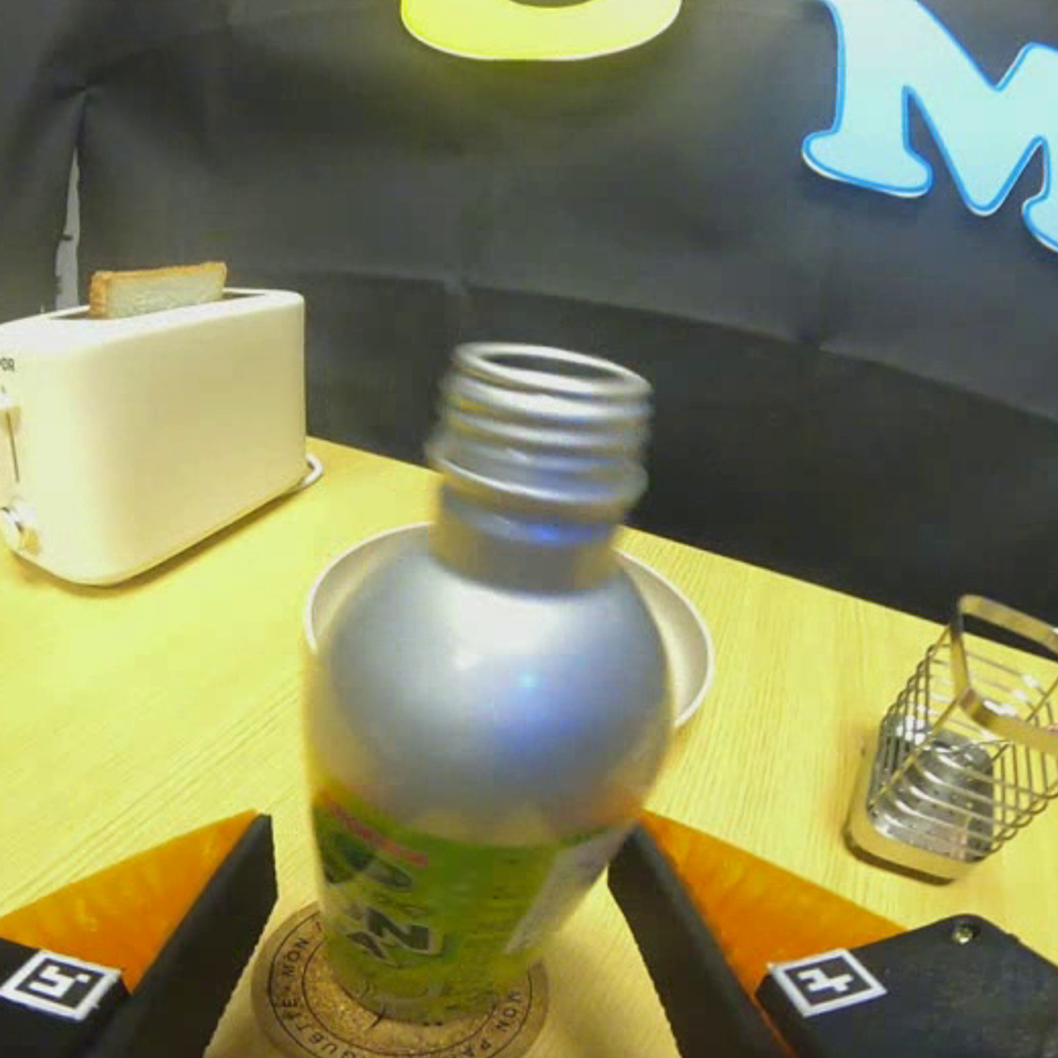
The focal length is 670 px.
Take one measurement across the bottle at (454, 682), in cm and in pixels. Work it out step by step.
Actual span ≈ 5.1 cm
Opposite edges: (308, 693), (666, 668)
Apparent span = √((666 − 308)² + (693 − 668)²) = 359 px
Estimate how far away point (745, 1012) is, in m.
0.066
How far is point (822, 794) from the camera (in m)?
0.241
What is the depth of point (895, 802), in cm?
20.1
